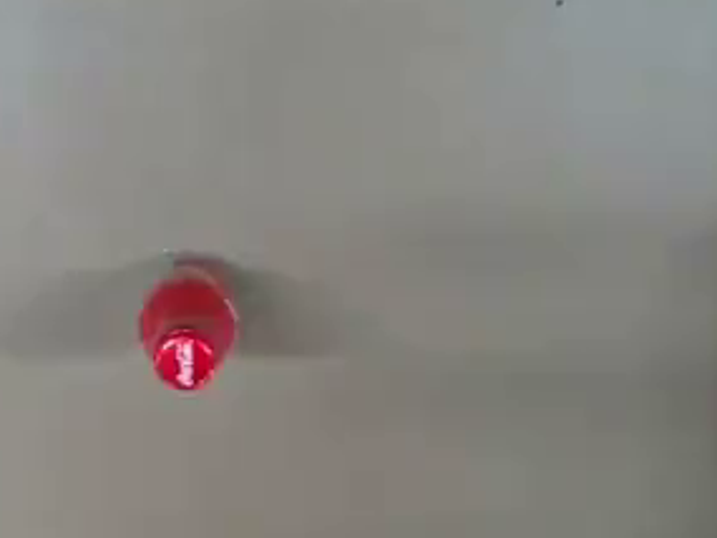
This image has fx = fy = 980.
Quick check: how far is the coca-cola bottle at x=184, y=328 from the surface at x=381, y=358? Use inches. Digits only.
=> 8.1
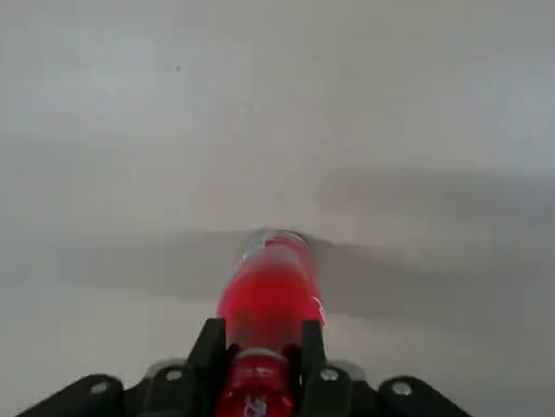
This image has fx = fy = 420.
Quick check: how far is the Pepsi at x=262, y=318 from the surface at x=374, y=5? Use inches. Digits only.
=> 8.8
